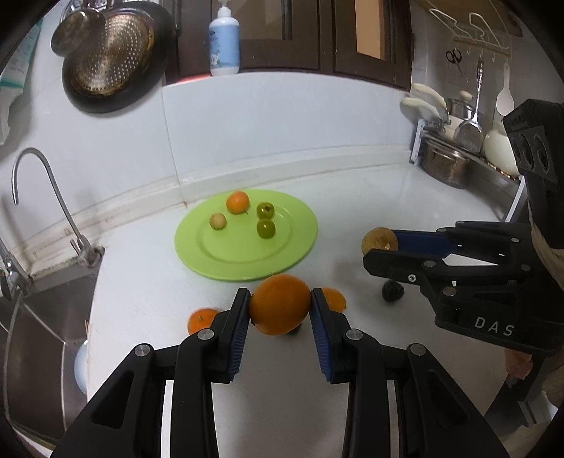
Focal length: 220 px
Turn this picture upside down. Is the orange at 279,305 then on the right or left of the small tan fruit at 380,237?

right

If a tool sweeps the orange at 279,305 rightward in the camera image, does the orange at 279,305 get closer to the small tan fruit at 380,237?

yes

